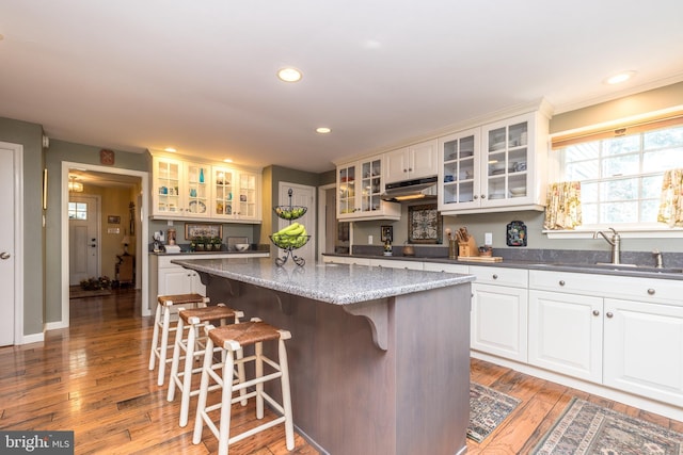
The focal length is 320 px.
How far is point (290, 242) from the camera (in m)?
2.04
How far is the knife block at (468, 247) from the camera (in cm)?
325.4
